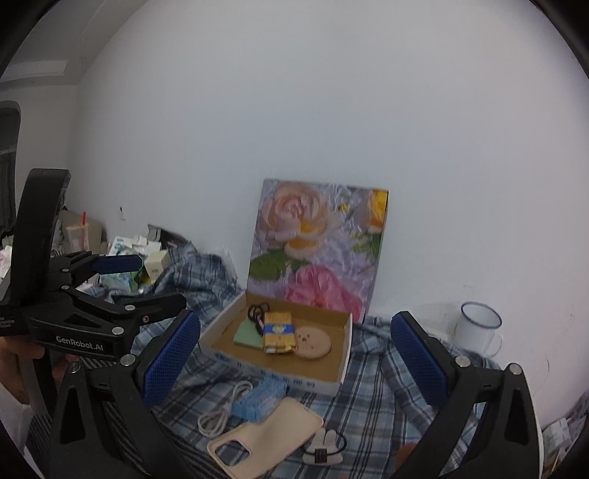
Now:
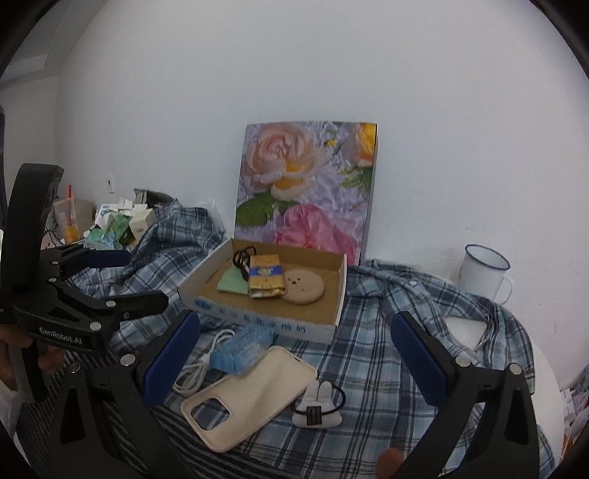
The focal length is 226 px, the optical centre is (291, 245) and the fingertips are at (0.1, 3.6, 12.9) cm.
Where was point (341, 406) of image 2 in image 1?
[343, 448]
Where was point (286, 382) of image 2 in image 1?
[297, 428]
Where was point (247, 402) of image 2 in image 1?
[264, 444]
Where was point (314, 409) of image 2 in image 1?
[321, 451]
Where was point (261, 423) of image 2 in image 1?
[276, 461]
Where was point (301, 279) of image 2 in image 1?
[310, 336]
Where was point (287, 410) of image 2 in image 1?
[298, 451]
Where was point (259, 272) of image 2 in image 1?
[273, 330]
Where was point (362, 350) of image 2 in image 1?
[362, 401]
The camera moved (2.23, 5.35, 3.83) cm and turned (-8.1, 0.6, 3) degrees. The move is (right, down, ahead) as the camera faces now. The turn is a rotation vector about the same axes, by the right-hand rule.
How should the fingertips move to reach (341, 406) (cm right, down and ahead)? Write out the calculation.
Same point in image 1: (343, 448)
Lens distortion: too large to triangulate
Depth ≈ 17.4 cm
Right of the camera ≈ 4.8 cm
Down from the camera ≈ 15.5 cm
From the fingertips = (right, down, depth) − fingertips = (4.8, 15.5, 17.4) − (0.1, 3.6, 12.9) = (4.7, 11.9, 4.5) cm
Is that point where the fingertips would close? no
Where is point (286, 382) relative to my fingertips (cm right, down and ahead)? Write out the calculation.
Same point in image 1: (297, 428)
Lens distortion: too large to triangulate
Depth ≈ 21.4 cm
Right of the camera ≈ -0.6 cm
Down from the camera ≈ 14.9 cm
From the fingertips = (right, down, depth) − fingertips = (-0.6, 14.9, 21.4) − (0.1, 3.6, 12.9) = (-0.7, 11.3, 8.5) cm
Is that point where the fingertips would close? no
